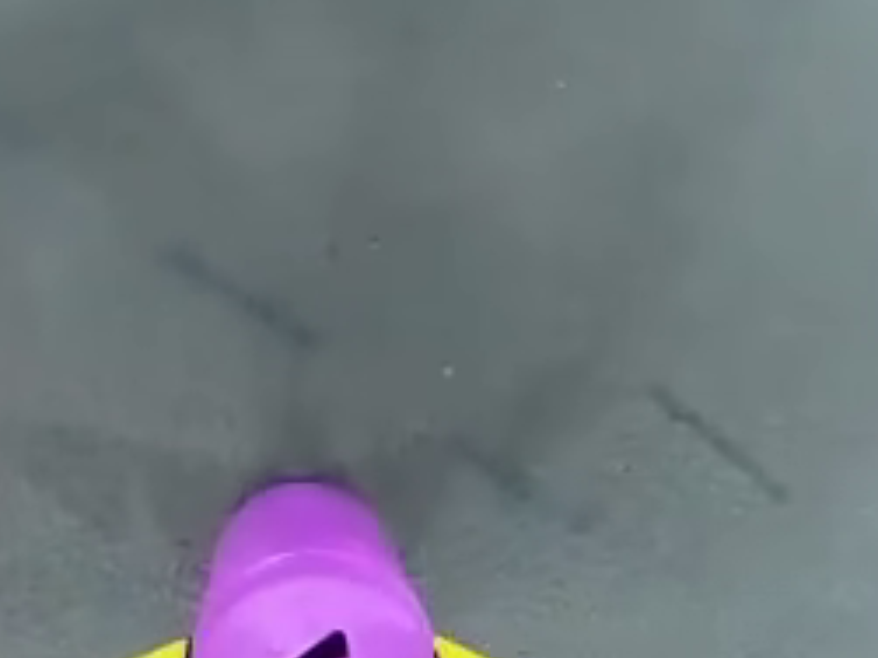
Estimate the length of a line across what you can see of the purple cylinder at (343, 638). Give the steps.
Physical size ~ 2.8 cm
Edge pixels: (194, 638), (432, 638)
Size in the image = 432 - 194 = 238 px
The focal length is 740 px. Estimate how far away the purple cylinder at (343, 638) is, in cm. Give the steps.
Depth = focal length * physical size / size in the image = 740 * 2.8 / 238 = 8.7 cm
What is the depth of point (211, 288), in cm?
14.0
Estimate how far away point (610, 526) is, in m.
0.14
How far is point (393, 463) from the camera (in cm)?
14.1
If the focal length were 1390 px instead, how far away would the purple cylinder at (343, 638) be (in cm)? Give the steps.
Depth = focal length * physical size / size in the image = 1390 * 2.8 / 238 = 16.4 cm
